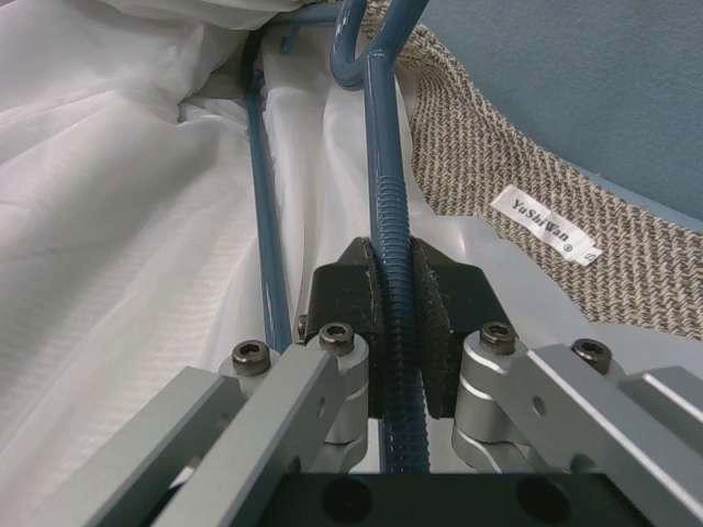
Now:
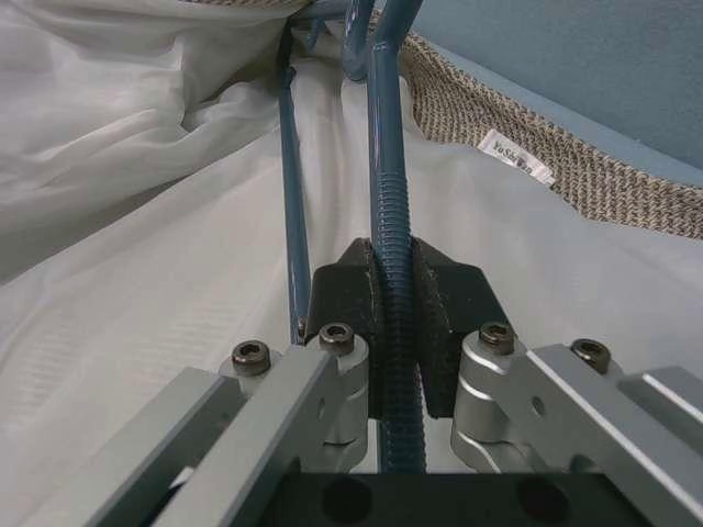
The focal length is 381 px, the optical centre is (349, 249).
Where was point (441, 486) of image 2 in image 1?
on the gripper
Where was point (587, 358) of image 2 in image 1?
on the gripper
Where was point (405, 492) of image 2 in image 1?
on the gripper
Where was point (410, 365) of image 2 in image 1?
moved
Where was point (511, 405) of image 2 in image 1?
on the gripper
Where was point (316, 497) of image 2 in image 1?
on the gripper
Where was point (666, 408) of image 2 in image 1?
on the gripper
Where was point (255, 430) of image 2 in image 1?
on the gripper
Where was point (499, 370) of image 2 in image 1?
on the gripper
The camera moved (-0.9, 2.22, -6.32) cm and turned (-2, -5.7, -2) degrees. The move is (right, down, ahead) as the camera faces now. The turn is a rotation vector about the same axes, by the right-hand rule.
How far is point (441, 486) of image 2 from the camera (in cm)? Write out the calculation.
Match in image 1: it moves with the camera, so can't triangulate
Depth by eye ≈ 6.6 cm
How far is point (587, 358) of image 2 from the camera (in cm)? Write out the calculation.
Match in image 1: it moves with the camera, so can't triangulate
Depth by eye ≈ 9.8 cm
